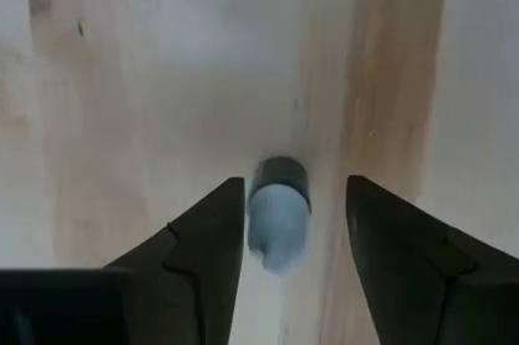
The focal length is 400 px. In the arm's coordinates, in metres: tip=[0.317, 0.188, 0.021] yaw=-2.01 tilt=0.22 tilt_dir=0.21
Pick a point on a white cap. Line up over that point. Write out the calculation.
White cap: pixel (279, 224)
Spot straight below the gripper: (299, 196)
Offset right in the image ≈ -0.005 m
Offset up in the image ≈ -0.004 m
Image right, in the arm's axes = (cos(yaw), sin(yaw)) = (cos(-2.01), sin(-2.01)) = (-0.425, -0.905)
Image up, in the arm's axes = (-sin(yaw), cos(yaw)) = (0.905, -0.425)
Move = offset right × image right + offset up × image up = -0.005 × (-0.425, -0.905) + (-0.004) × (0.905, -0.425) = (-0.001, 0.006) m
Target = tip + move = (0.317, 0.188) + (-0.001, 0.006) = (0.316, 0.194) m
Distance to move = √((-0.001)² + 0.006²) = 0.006 m
Lined up already (within 0.02 m)? 0.006 < 0.02, so yes
